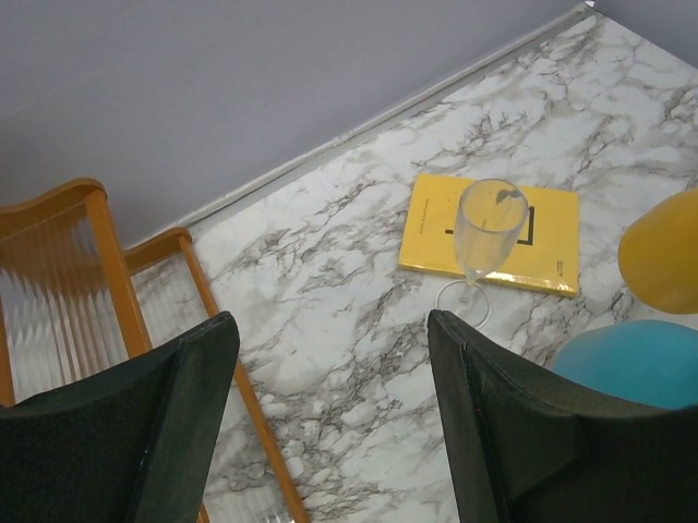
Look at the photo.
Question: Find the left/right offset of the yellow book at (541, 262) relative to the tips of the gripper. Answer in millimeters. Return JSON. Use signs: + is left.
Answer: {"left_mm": -241}

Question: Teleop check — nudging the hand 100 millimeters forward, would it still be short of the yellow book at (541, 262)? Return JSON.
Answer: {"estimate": true}

